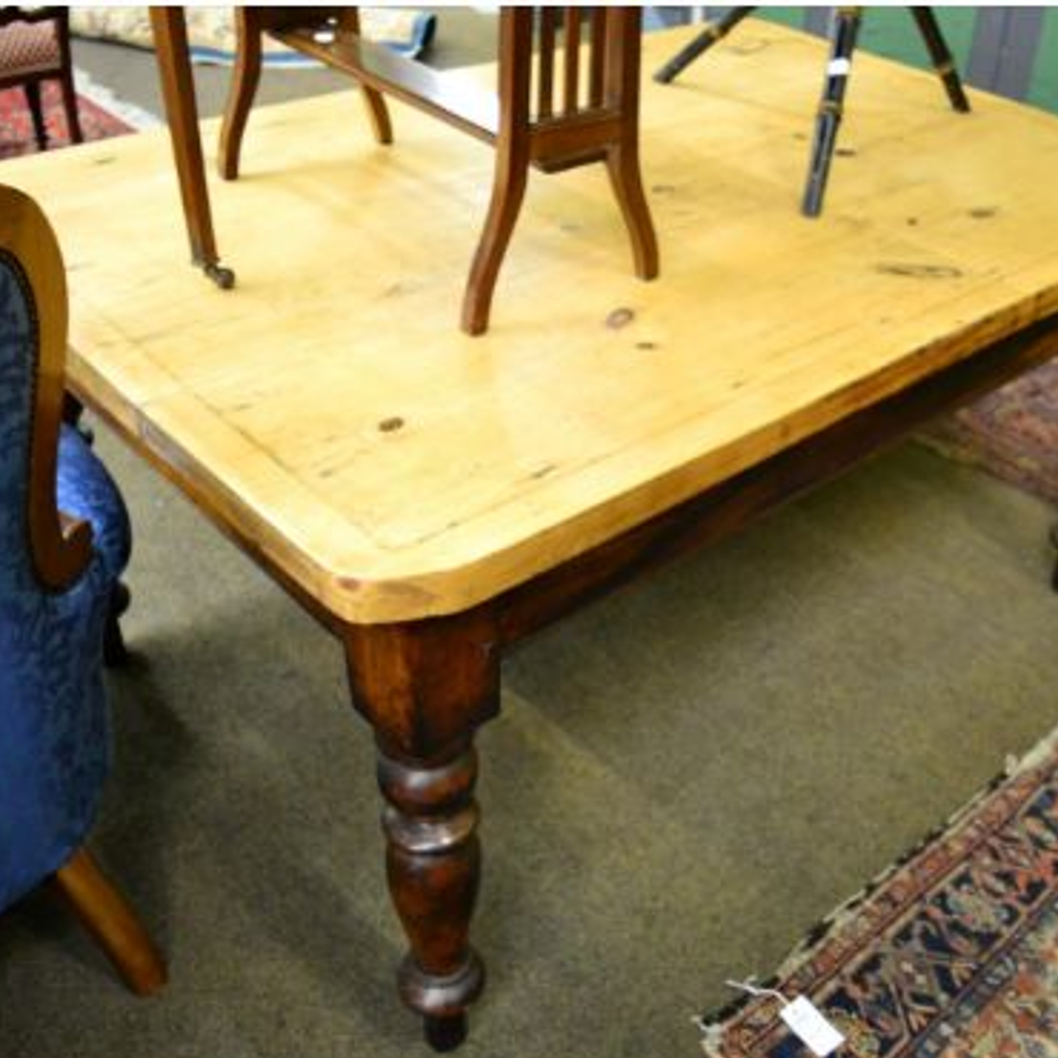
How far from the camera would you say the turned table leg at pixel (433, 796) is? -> The depth is 274.3 cm.
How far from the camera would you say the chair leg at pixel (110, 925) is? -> The depth is 310.5 cm.
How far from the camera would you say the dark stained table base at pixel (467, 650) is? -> The depth is 264.4 cm.
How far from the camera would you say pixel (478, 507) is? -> The depth is 258.6 cm.
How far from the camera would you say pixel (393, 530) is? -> The depth is 254.0 cm.
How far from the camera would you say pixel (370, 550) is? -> The depth is 250.6 cm.
